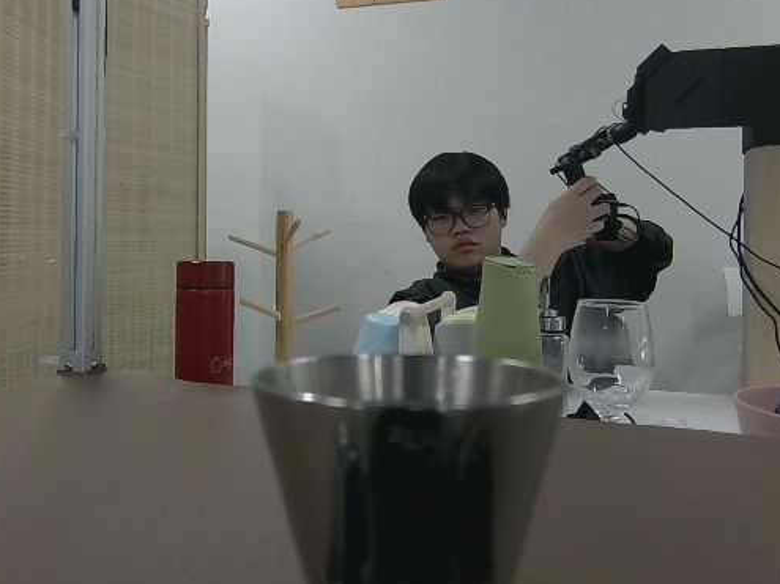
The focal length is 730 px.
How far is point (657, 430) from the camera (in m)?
0.585
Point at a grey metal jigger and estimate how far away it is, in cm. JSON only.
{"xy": [408, 460], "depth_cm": 20.1}
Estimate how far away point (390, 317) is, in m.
0.812
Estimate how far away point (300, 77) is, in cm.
269.7
